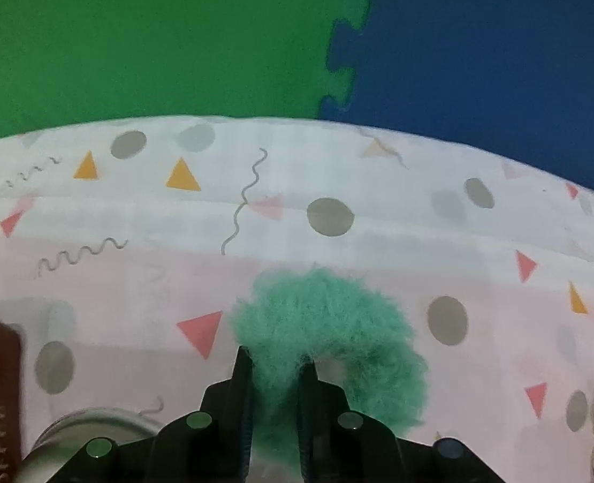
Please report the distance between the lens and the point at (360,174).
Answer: About 241 mm from the camera.
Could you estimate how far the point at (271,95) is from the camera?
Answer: Roughly 262 mm from the viewpoint.
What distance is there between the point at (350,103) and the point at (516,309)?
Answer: My estimate is 217 mm.
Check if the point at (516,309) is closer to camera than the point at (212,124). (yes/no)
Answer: Yes.
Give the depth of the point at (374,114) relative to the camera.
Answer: The camera is 280 mm from the point at (374,114).
